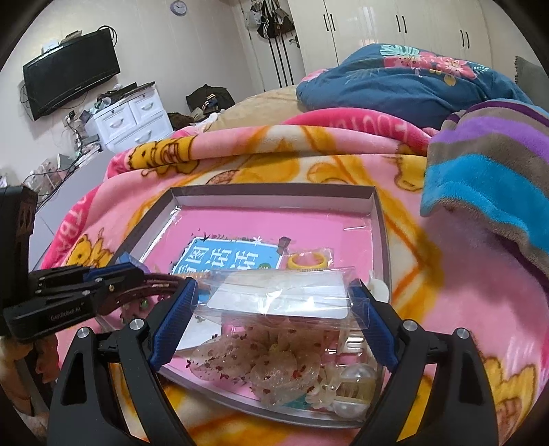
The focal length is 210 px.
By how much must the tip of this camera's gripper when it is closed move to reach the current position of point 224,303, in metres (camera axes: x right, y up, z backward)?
(-0.027, -0.005, 0.025)

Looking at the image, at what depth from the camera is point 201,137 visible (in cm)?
38.6

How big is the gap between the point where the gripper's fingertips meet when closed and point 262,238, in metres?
0.119

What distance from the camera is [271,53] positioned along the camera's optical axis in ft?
7.688

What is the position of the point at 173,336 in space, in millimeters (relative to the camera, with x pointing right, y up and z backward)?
(-44, -49, -77)

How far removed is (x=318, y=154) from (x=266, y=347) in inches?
12.30

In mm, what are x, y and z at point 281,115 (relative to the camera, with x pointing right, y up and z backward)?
(33, 401, -693)

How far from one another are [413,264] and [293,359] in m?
0.147

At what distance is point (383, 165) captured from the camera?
0.928 ft

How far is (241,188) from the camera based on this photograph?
279 millimetres

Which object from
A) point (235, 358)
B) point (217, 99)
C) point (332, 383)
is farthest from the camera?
point (217, 99)

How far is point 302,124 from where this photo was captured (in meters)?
0.385

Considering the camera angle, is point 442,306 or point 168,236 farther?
point 168,236

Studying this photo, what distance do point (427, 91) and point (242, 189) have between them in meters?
0.396

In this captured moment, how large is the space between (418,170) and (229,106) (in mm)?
2104

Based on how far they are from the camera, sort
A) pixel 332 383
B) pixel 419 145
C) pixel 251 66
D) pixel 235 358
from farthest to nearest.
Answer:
1. pixel 251 66
2. pixel 419 145
3. pixel 235 358
4. pixel 332 383

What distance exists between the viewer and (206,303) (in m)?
0.108

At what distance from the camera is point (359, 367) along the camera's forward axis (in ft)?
0.325

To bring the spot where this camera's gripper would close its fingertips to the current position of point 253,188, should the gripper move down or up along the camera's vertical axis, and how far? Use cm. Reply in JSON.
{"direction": "up", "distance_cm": 8.5}

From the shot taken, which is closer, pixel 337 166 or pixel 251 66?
pixel 337 166

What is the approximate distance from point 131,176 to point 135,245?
251 mm

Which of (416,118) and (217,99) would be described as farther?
(217,99)

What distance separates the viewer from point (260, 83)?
2.813 m

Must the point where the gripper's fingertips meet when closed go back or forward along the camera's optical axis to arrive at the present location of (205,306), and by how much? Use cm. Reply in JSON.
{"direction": "back", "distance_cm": 2.3}

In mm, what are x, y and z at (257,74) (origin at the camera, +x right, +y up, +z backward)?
(-242, 2396, -2710)

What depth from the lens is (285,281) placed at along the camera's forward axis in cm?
11.2

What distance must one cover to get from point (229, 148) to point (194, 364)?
0.360 meters
